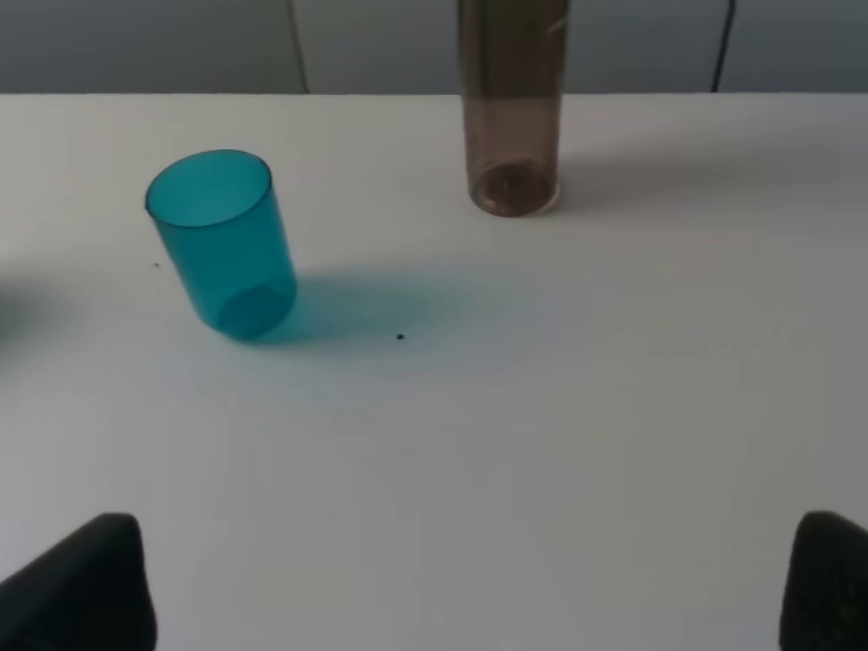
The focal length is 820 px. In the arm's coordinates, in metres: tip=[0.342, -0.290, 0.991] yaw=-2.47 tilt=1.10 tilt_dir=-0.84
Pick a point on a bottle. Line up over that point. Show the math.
Bottle: at (510, 40)
Where the gripper would land: below the picture
Gap right in the picture: about 0.035 m
Gap up in the picture: about 0.383 m
Picture right, in the arm's axes = (cos(yaw), sin(yaw)) = (cos(-2.47), sin(-2.47)) = (-0.783, -0.622)
Picture up, in the arm's axes = (-sin(yaw), cos(yaw)) = (0.622, -0.783)
Move = gap right * picture right + gap up * picture up = 0.035 * (-0.783, -0.622) + 0.383 * (0.622, -0.783) = (0.211, -0.322) m
Target = tip + move = (0.342, -0.290) + (0.211, -0.322) = (0.553, -0.612) m
Distance to move = sqrt(0.211^2 + (-0.322)^2) = 0.385 m
Already lined up (within 0.02 m)? 0.385 >= 0.02, so no
